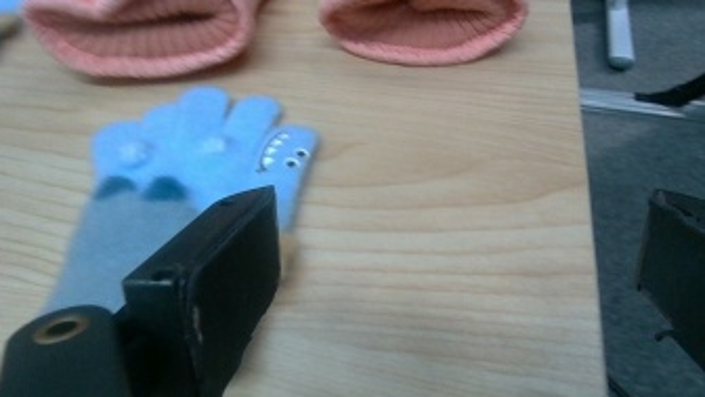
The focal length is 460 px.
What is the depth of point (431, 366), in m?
0.123
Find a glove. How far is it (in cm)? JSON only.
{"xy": [424, 7], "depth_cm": 22.1}
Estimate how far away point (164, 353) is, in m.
0.065
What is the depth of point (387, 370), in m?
0.122
